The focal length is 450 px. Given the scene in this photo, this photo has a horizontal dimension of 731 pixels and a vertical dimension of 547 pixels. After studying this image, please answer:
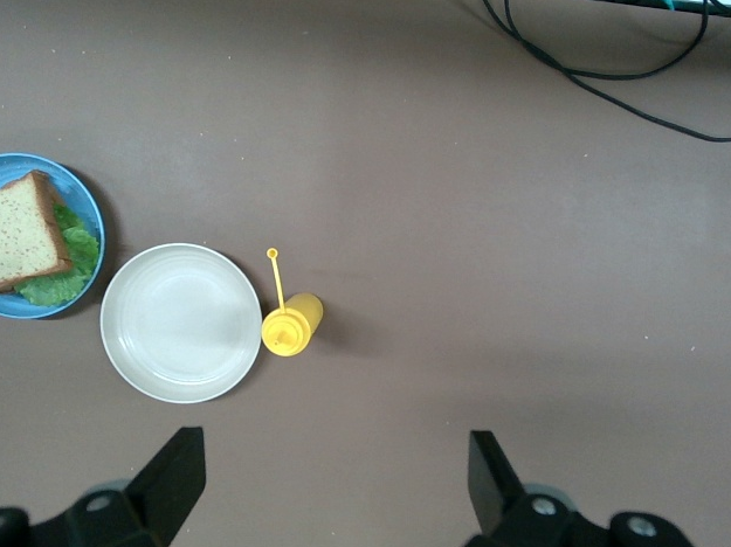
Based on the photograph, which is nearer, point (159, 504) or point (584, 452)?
point (159, 504)

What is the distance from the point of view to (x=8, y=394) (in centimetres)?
58.3

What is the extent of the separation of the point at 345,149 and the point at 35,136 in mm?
386

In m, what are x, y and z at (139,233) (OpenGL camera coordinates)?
(-0.284, 0.051, -0.570)

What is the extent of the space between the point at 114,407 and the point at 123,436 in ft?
0.133

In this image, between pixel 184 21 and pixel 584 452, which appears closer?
pixel 184 21

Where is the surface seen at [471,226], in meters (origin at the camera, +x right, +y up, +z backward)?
(0.135, 0.060, -0.572)

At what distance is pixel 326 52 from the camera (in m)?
0.556

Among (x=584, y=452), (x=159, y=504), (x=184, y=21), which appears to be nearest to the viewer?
(x=159, y=504)

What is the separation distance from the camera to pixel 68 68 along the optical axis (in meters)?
0.556

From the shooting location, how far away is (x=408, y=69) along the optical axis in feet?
1.829

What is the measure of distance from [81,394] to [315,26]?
554mm

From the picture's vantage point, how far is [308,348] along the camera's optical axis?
0.581 meters

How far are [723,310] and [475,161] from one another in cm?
38.1

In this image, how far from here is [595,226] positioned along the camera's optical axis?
573 mm

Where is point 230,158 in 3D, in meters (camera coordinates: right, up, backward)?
(-0.167, 0.143, -0.564)

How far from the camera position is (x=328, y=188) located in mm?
567

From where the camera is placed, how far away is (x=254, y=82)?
1.829 feet

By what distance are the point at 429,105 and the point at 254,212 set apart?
0.839 ft

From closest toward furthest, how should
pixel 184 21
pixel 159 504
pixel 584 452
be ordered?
pixel 159 504 → pixel 184 21 → pixel 584 452

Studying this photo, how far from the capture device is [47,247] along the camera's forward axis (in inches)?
20.17

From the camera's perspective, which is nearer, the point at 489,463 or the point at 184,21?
the point at 489,463

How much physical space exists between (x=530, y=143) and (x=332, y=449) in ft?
1.535
